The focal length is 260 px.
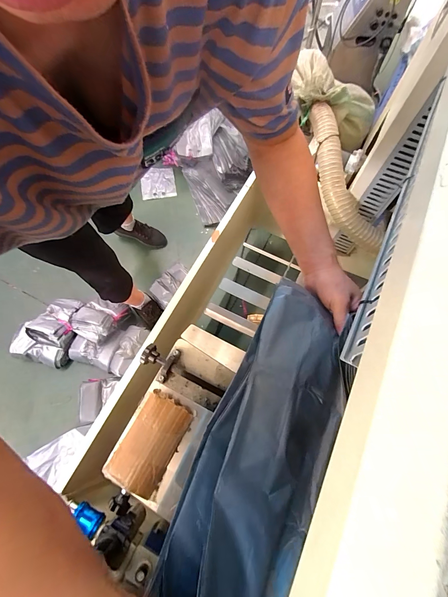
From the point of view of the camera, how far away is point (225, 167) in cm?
124.9

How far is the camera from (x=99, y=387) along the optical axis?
3.157ft

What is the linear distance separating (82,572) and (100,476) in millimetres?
428

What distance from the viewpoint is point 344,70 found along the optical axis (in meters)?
1.25

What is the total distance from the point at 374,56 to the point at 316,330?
152.1cm

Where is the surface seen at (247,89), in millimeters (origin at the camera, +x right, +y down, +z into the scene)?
(24, -215, 272)

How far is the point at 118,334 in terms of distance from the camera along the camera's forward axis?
1052mm

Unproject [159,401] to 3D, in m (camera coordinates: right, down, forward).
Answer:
(-0.117, 0.187, 0.478)

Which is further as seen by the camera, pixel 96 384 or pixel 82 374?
pixel 82 374

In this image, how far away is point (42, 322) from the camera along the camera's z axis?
38.74 inches

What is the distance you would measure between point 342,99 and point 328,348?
859 mm

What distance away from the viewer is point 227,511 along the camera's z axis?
0.25 metres

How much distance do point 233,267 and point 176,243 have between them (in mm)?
313

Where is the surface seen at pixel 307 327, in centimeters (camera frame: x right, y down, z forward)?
(10.5, 3.7, 33.5)

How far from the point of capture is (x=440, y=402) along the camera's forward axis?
146 mm

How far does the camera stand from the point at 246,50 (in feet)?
0.78

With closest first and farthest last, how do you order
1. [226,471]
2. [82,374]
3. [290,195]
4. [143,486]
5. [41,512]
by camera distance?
[41,512], [226,471], [290,195], [143,486], [82,374]

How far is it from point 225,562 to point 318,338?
23.8cm

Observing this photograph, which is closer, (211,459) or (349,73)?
(211,459)

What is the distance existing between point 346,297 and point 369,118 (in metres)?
1.03

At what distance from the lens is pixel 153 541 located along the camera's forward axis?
448 mm

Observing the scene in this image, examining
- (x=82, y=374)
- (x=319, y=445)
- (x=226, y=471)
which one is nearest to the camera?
(x=226, y=471)

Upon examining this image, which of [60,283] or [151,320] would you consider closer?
[151,320]
